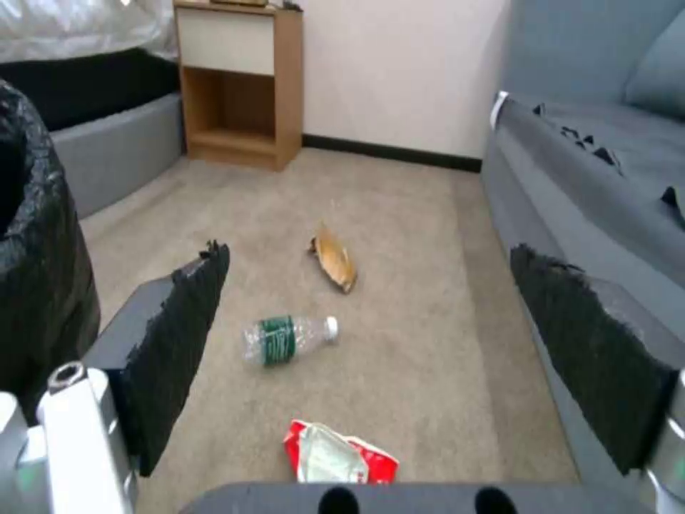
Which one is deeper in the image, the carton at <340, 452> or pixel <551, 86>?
pixel <551, 86>
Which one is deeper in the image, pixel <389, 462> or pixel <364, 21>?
pixel <364, 21>
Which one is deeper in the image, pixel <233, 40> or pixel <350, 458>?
pixel <233, 40>
